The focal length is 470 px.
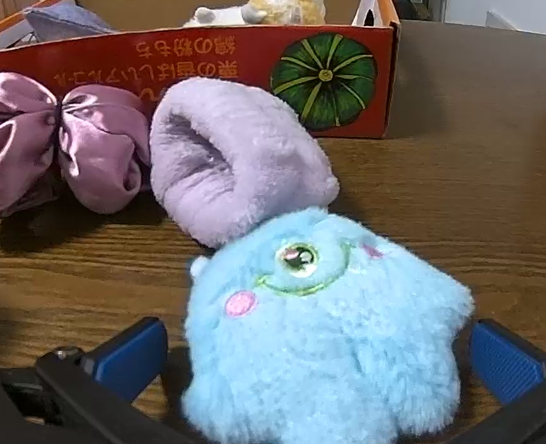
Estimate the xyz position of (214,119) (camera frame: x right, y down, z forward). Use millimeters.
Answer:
(-24, -41, 183)

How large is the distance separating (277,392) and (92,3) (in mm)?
482

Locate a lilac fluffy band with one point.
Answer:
(231, 161)

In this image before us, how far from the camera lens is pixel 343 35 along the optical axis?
0.233 meters

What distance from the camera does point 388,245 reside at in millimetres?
151

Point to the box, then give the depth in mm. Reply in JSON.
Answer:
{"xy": [168, 53], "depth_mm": 251}

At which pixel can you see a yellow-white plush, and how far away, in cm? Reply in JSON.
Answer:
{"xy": [269, 6], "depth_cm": 28.9}

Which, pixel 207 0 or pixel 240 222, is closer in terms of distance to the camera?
pixel 240 222

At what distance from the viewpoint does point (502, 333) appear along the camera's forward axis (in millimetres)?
120

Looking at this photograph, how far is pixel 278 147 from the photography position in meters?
0.169

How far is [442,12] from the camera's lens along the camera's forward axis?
5.781 ft

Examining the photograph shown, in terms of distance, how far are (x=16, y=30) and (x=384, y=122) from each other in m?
0.341

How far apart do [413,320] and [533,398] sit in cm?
6.0

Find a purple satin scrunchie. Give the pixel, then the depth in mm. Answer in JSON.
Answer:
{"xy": [55, 142], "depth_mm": 209}

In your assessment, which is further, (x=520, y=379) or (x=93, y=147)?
(x=93, y=147)

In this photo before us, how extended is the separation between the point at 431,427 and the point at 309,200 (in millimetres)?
93

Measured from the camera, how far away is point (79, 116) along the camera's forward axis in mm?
210

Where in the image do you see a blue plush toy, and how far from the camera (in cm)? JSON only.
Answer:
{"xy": [326, 325], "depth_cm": 12.6}

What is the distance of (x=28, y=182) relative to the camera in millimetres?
199

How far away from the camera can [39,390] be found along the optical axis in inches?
3.12

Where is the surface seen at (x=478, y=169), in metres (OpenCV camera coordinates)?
(0.115, -0.029, 0.245)

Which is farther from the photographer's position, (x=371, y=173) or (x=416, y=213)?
(x=371, y=173)
